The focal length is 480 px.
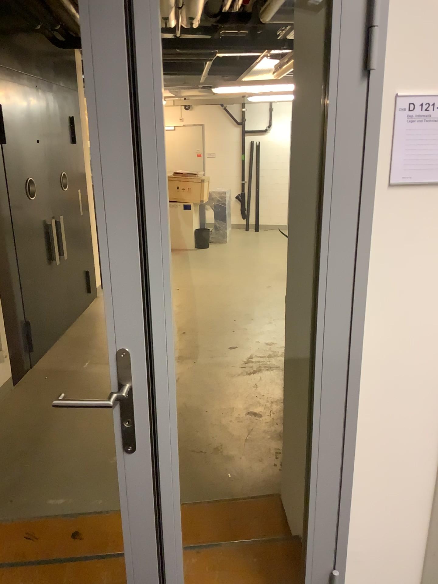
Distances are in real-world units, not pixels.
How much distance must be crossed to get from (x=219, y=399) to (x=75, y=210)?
178 centimetres

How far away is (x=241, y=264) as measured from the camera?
11.5 feet

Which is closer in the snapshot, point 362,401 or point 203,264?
point 362,401

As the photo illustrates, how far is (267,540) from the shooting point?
2.12m

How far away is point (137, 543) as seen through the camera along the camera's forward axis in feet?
4.39

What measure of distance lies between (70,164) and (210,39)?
120cm

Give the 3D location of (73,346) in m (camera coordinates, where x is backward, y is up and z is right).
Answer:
(-3.63, -0.46, -1.09)

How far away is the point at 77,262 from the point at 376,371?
259 cm

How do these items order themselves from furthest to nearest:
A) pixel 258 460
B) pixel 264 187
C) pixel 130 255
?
pixel 264 187, pixel 258 460, pixel 130 255

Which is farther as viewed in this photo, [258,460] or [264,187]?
[264,187]

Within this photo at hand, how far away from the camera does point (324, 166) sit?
1188 mm

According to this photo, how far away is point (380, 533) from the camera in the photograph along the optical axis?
1561mm

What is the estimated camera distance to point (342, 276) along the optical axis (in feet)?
4.24

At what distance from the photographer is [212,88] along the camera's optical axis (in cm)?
319

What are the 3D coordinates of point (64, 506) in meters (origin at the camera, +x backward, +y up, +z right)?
(-2.62, -1.19, -0.83)

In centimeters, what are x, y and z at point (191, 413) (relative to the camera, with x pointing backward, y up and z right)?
(-362, -95, -20)

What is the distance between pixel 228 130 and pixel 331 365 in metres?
2.30

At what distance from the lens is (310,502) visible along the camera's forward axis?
1.51 metres

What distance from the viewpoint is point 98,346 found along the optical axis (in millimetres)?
3660

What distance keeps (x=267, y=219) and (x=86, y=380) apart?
2003mm

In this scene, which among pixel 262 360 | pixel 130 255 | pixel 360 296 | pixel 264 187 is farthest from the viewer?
pixel 262 360

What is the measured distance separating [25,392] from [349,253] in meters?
3.36
